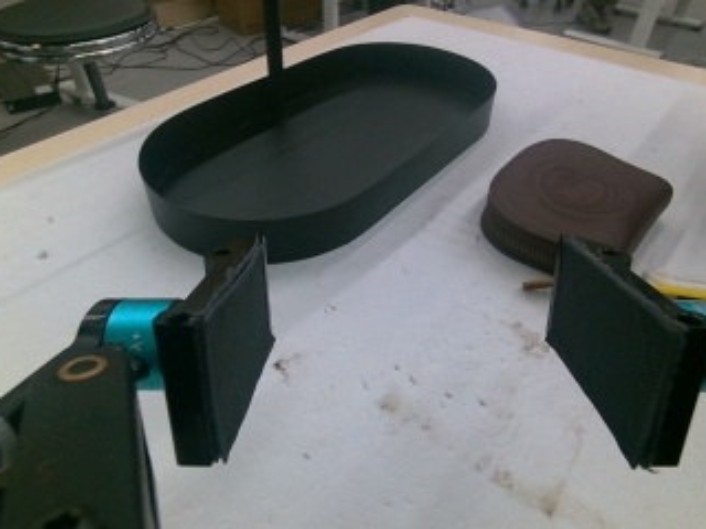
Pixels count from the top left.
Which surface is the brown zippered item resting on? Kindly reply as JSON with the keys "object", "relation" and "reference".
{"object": "brown zippered item", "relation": "on", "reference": "white work surface"}
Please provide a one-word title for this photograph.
Workspace
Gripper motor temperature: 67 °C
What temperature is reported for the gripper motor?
67 °C
How far off is the pouch located at (579, 199) from whoever took this picture?
Looks like 26.5 cm.
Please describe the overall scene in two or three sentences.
A gripper with two dark, flat jaws is positioned over a white work surface with a light wooden edge. A dark, oval tray with an upright post and a brown zippered pouch rest on the surface, which bears some brownish marks. A round stool and several cables are visible on the floor in the background.
